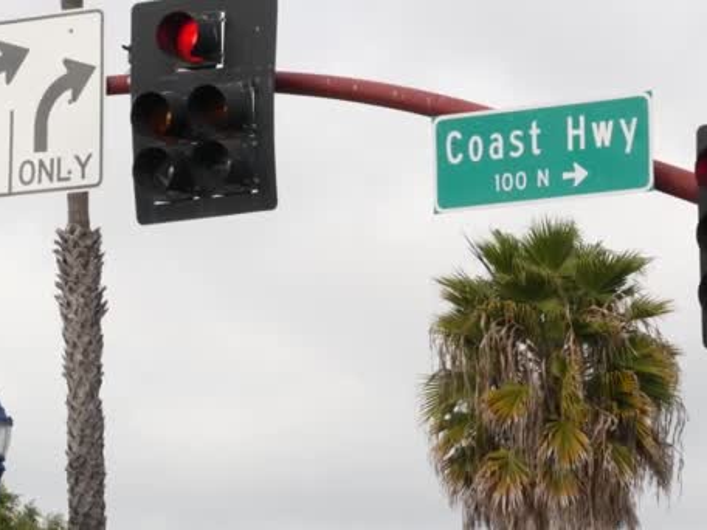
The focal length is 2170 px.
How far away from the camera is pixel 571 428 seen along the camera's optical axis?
27.7 metres

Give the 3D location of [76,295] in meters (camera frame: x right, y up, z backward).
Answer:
(-2.58, -0.28, -20.13)

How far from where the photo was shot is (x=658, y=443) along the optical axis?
28576 millimetres

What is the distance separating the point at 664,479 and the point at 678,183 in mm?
16980

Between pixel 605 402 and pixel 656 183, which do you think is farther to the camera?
pixel 605 402

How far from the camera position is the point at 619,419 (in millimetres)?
28270

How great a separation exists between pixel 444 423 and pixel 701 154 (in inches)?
682

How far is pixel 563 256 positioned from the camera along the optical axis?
29478 mm

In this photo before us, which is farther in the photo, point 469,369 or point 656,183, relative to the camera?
point 469,369

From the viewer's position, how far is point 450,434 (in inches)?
1126

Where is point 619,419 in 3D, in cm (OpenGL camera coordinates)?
(346, -201, -2827)

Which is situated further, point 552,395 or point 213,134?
point 552,395

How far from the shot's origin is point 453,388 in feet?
95.0

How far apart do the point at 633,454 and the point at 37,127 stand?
15.7m

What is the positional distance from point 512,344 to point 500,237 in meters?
1.64

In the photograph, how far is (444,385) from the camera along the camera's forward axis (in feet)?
95.5

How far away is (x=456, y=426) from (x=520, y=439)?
1.07 meters

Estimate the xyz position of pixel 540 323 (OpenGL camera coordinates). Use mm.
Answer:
(2486, -774, -28893)

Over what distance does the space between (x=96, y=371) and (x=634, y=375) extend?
33.5 feet

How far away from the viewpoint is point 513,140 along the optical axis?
500 inches

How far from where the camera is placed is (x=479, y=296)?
2932cm
